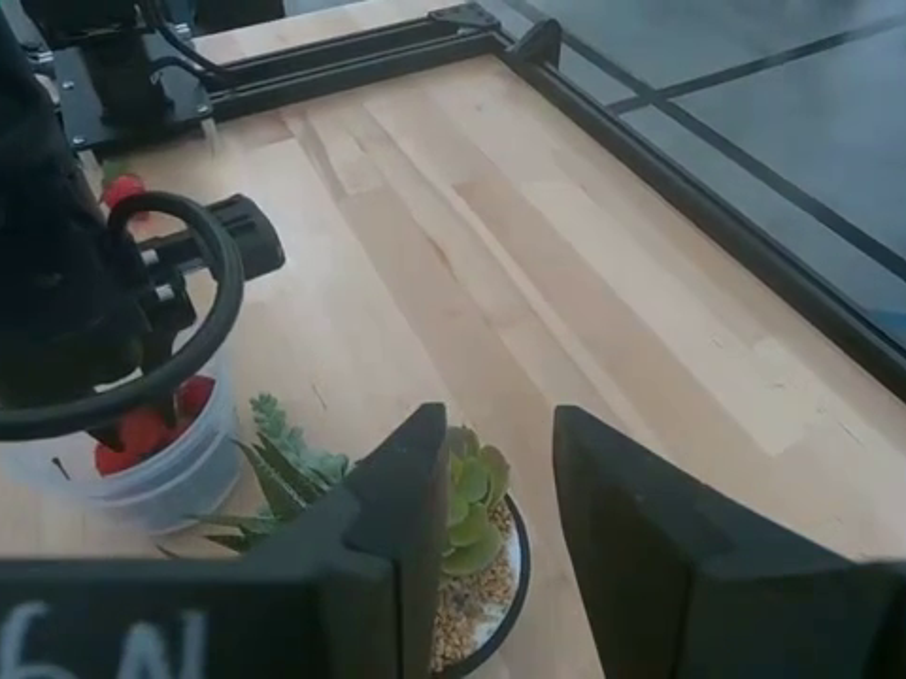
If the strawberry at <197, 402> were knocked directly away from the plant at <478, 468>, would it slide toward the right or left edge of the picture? left
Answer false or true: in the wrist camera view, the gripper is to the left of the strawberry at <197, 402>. false
